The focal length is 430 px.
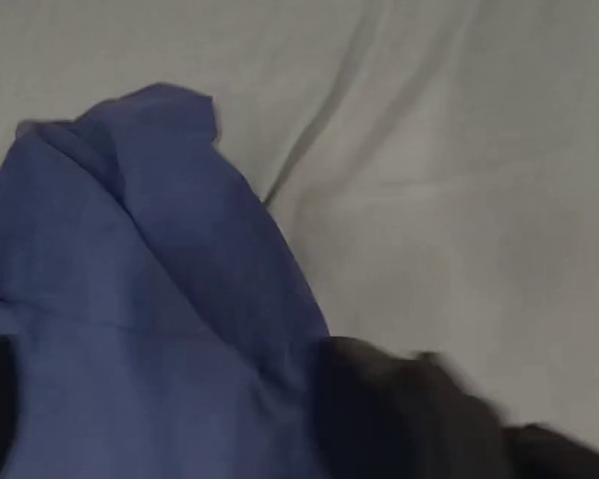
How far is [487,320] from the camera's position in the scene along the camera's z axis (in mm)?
238

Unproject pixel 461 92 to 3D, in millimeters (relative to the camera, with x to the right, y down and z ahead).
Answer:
(131, -104, 309)

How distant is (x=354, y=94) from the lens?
29.5 cm

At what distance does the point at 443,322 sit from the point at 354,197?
0.294 feet

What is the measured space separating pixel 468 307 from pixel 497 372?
4.1 cm

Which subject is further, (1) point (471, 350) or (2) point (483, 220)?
(2) point (483, 220)

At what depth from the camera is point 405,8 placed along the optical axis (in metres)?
0.354

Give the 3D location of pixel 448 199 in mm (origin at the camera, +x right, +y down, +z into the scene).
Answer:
(96, -22, 268)

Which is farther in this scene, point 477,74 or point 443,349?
point 477,74

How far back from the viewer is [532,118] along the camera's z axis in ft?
1.004

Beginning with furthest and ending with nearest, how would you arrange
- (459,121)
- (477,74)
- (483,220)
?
(477,74) → (459,121) → (483,220)

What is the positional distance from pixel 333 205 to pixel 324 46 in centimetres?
14.8

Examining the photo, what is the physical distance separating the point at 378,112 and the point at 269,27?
0.130 m

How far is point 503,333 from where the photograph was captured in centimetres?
23.5

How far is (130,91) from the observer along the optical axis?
289mm

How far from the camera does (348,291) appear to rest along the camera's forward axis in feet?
0.775

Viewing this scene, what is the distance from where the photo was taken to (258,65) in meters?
0.310

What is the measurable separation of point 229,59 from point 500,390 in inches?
11.65

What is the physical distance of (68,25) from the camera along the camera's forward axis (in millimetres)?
327

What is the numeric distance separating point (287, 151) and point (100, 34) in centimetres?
21.7

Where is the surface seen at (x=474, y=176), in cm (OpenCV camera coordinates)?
(12.0, -3.6, 27.8)

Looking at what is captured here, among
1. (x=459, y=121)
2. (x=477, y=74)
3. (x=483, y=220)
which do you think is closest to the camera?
(x=483, y=220)

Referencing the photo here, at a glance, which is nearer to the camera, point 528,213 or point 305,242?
point 305,242
